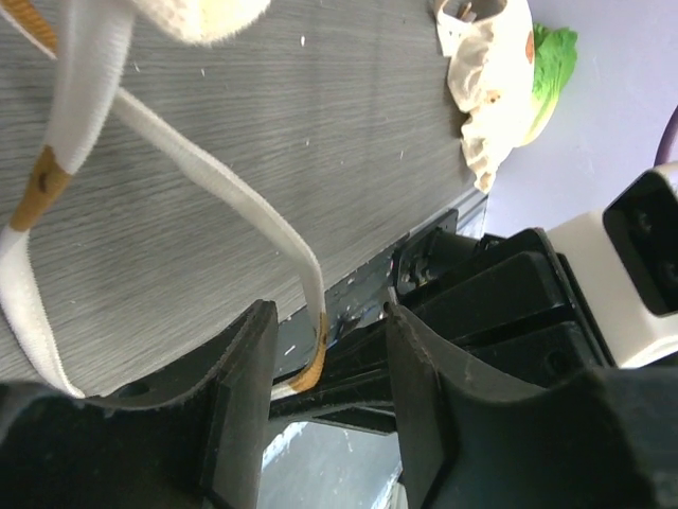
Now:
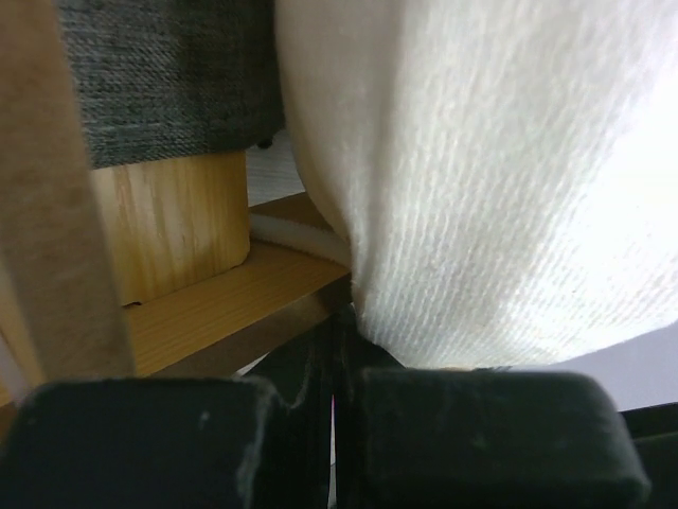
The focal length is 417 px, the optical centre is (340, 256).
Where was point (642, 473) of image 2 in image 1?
on the gripper
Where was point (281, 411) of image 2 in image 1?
on the gripper
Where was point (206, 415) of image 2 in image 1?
on the gripper
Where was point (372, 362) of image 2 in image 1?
on the gripper
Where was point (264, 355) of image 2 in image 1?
on the gripper
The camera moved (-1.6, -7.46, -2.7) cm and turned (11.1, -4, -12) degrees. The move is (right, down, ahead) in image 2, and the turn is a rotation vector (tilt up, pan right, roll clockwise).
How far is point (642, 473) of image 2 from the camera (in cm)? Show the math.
Same point in image 1: it moves with the camera, so can't triangulate
Estimated depth ≈ 3.1 cm
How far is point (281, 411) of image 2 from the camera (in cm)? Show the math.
Same point in image 1: it moves with the camera, so can't triangulate
Estimated depth ≈ 4.0 cm
